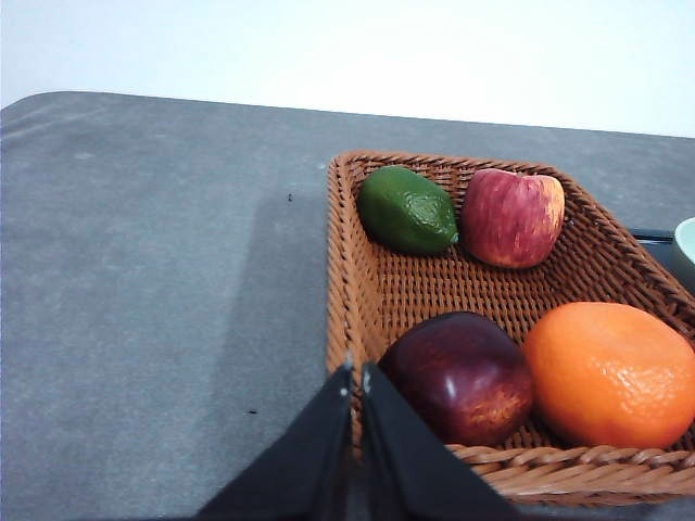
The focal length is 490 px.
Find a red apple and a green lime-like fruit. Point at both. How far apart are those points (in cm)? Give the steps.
Red apple: at (510, 219), depth ≈ 33.2 cm
Green lime-like fruit: at (406, 211), depth ≈ 34.6 cm
Difference across the image ≈ 6.9 cm
Depth difference = 34.6 − 33.2 = 1.4 cm
Total distance = √(difference across the image² + depth difference²) = √(6.9² + 1.4²) = 7.0 cm
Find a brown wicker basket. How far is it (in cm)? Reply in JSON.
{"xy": [382, 292], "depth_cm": 33.3}
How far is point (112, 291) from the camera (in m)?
0.33
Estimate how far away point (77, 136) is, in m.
0.54
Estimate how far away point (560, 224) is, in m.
0.35
